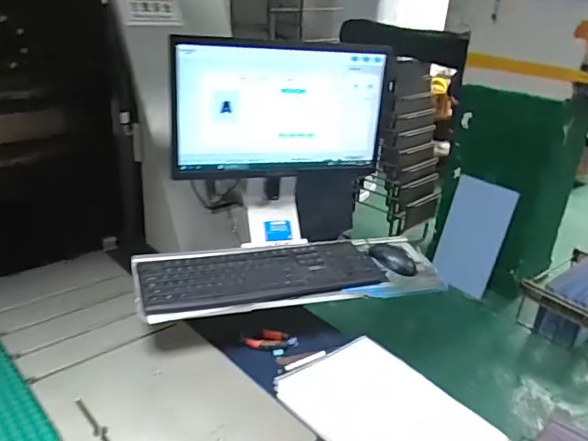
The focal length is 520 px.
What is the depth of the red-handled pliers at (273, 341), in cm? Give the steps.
Opposite edges: (241, 339), (297, 339)
Physical size across the view: about 10.5 cm
Apparent size = 297 - 241 = 56 px
Distance = focal length * physical size / apparent size = 520 * 10.5 / 56 = 97.5 cm
